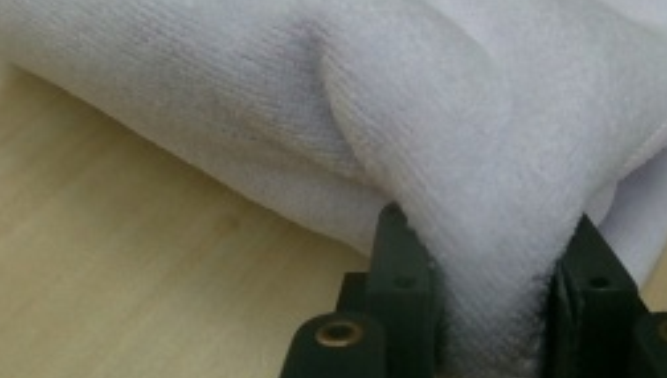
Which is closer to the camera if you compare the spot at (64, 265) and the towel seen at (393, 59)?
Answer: towel seen at (393, 59)
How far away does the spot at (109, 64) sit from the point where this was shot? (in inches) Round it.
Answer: 4
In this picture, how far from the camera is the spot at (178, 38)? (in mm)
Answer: 100
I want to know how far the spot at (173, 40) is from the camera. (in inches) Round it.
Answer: 4
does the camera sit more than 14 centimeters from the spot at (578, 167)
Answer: No
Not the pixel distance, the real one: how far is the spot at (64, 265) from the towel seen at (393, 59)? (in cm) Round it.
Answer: 10
